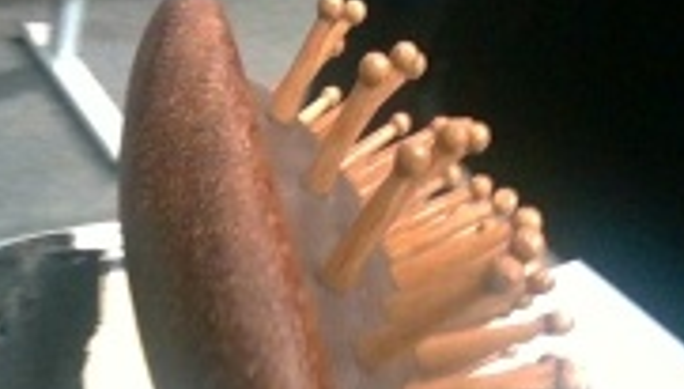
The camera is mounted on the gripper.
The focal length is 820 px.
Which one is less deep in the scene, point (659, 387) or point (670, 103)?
Point (659, 387).

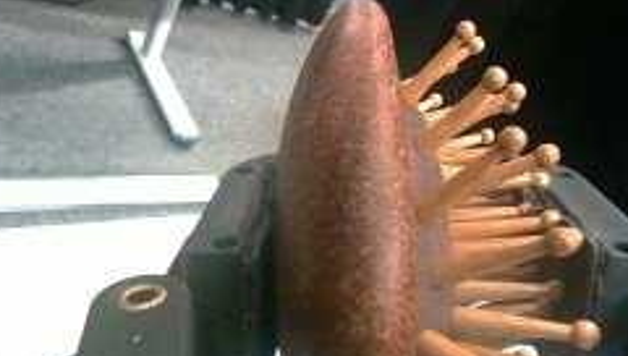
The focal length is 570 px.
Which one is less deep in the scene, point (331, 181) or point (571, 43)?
Point (331, 181).

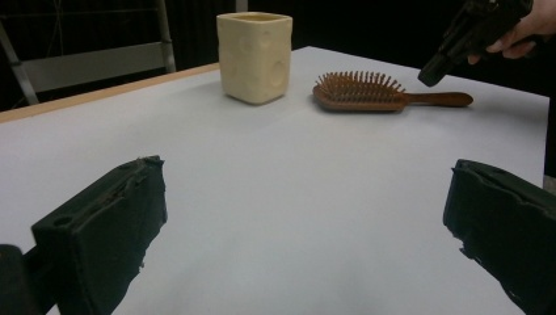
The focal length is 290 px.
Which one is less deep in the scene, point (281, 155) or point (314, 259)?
Point (314, 259).

